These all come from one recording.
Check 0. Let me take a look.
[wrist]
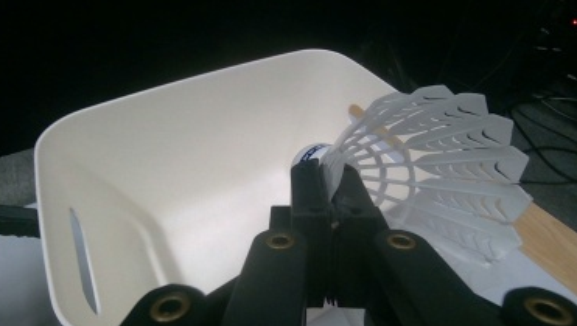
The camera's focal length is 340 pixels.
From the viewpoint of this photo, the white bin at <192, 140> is 31.5 centimetres away.
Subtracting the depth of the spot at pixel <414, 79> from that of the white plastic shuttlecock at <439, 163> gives -128.9 centimetres.
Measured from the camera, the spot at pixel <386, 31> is 139.6 centimetres away.
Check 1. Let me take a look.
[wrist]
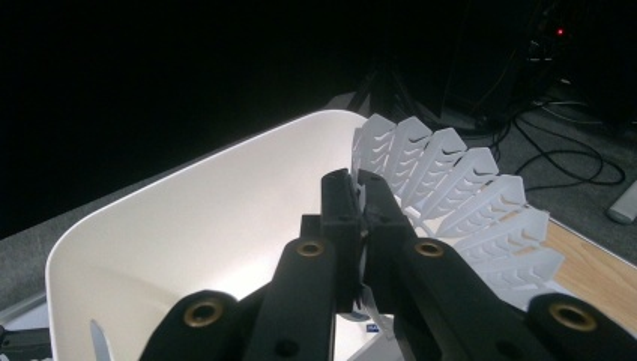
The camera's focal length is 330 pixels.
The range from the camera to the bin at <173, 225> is 27.4 centimetres.
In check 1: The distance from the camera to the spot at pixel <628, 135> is 143.7 centimetres.
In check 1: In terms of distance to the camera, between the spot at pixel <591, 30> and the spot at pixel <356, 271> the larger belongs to the spot at pixel <591, 30>.
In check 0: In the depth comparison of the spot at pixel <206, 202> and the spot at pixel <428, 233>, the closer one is the spot at pixel <428, 233>.
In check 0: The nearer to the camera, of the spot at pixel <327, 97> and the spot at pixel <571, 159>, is the spot at pixel <327, 97>.
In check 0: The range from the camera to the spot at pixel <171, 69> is 119.1 centimetres.
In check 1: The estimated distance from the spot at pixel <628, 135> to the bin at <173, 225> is 190.9 centimetres.
